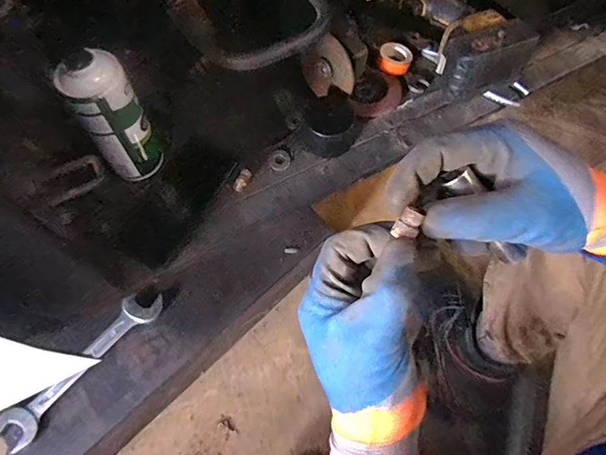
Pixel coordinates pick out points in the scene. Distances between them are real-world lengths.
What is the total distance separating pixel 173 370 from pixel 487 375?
1.519ft

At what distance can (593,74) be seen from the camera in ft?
3.326

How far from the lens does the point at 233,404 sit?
75.3cm

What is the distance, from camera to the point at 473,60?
0.503 m

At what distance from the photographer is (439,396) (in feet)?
2.548

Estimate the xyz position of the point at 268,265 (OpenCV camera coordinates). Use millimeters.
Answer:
(-58, 58, 720)

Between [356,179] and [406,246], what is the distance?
290 millimetres

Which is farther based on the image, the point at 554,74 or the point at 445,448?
the point at 445,448

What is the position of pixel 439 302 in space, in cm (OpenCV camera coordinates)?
(22.8, 12.3, 76.2)

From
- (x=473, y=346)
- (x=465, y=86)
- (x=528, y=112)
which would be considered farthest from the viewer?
(x=528, y=112)

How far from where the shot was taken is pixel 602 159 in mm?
989

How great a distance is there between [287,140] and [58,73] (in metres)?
0.272

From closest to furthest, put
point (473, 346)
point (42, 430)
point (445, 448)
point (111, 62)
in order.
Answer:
point (111, 62) < point (42, 430) < point (473, 346) < point (445, 448)

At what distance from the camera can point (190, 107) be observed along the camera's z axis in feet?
1.914

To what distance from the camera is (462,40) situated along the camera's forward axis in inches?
20.19

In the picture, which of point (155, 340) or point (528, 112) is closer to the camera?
point (155, 340)

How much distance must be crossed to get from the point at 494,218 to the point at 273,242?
48.7cm

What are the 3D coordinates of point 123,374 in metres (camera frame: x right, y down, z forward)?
(-0.257, 0.207, 0.645)

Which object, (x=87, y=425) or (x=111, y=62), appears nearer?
(x=111, y=62)

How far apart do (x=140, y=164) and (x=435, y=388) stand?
604mm

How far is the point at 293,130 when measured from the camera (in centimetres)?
56.5

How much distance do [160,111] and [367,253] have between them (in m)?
0.411

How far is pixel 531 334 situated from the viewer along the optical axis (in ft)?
2.005
